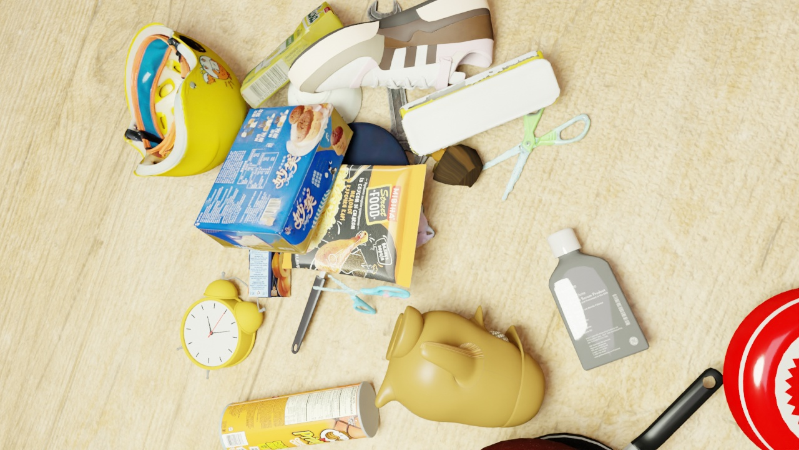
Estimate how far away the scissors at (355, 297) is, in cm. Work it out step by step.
Edges: (313, 286), (409, 296)
True size parallel to the image plane ≈ 13.2 cm
Apparent size = √((409 − 313)² + (296 − 286)²) = 97 px
Focal length ≈ 570 px
Depth = focal length × true size / apparent size = 570 × 13.2 / 97 = 77.6 cm
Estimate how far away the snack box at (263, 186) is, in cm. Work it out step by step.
Edges: (304, 105), (245, 248)
True size parallel to the image plane ≈ 21.6 cm
Apparent size = √((304 − 245)² + (248 − 105)²) = 155 px
Depth = focal length × true size / apparent size = 570 × 21.6 / 155 = 79.4 cm
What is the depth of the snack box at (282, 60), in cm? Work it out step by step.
Edges: (245, 100), (334, 12)
True size parallel to the image plane ≈ 18.7 cm
Apparent size = √((334 − 245)² + (100 − 12)²) = 125 px
Depth = focal length × true size / apparent size = 570 × 18.7 / 125 = 85.3 cm
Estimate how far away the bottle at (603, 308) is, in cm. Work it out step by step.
Edges: (562, 229), (618, 359)
True size parallel to the image plane ≈ 18.2 cm
Apparent size = √((618 − 562)² + (359 − 229)²) = 142 px
Depth = focal length × true size / apparent size = 570 × 18.2 / 142 = 73.1 cm
